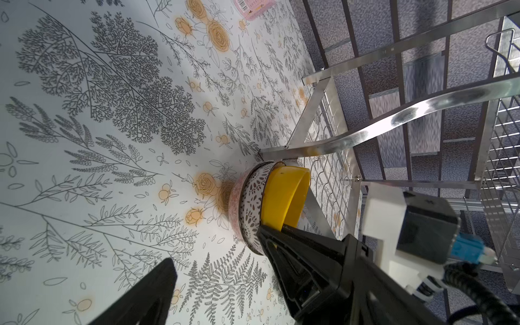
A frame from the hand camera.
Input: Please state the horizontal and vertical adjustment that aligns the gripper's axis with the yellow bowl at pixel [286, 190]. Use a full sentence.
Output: It's 2.4 centimetres right and 2.2 centimetres down in the gripper's frame.
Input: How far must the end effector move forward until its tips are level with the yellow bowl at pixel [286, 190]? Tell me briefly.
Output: 9.4 centimetres or so.
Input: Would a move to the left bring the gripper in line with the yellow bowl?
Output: No
